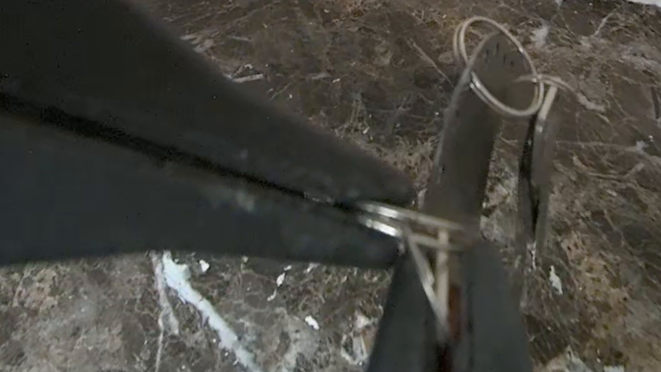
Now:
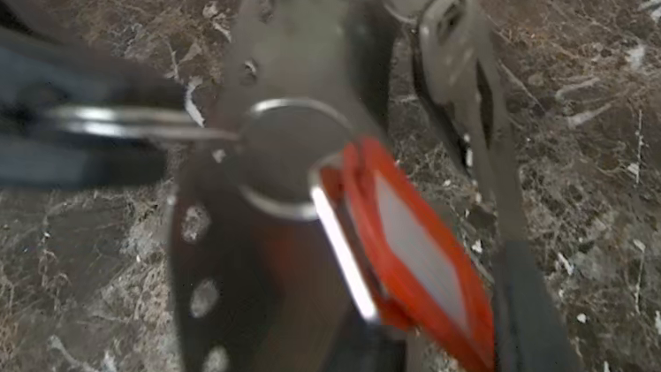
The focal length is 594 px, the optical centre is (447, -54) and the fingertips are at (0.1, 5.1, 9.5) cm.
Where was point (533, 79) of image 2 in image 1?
[443, 56]
